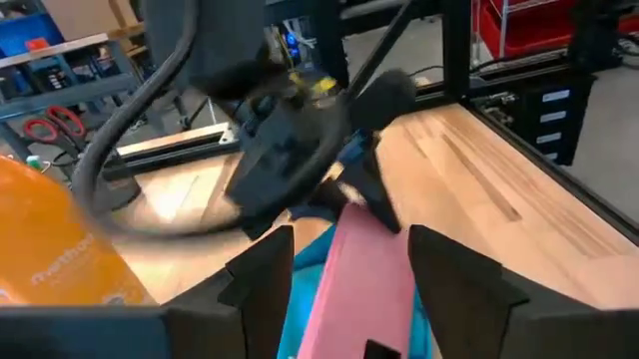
Where along the depth axis is the spot at pixel x=224, y=278, counting from the camera?
~6.7 cm.
For this image, determine the depth of the spot at pixel x=98, y=304.
~25.7 cm.
For the spot at pixel x=51, y=83 and the spot at pixel x=394, y=21, which is farther from the camera?
The spot at pixel x=51, y=83.
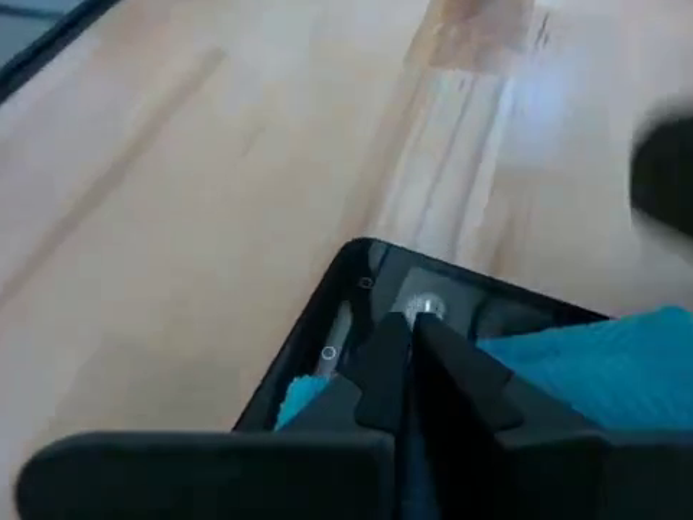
Where along the depth axis is the spot at pixel x=171, y=454, counting from the camera?
~3.5 cm.
For this image, determine the depth of the spot at pixel x=501, y=412.
~6.3 cm.
For the spot at pixel x=527, y=390 and the spot at pixel x=376, y=341, which is farther from the camera?
The spot at pixel x=376, y=341.
